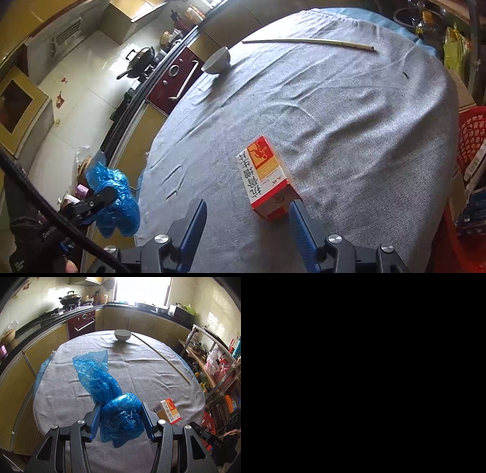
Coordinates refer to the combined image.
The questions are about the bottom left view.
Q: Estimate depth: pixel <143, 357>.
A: 47.0 centimetres
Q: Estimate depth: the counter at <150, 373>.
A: 39.7 centimetres
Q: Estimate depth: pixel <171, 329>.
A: 121.3 centimetres
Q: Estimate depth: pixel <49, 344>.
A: 44.1 centimetres
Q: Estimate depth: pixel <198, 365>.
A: 83.8 centimetres
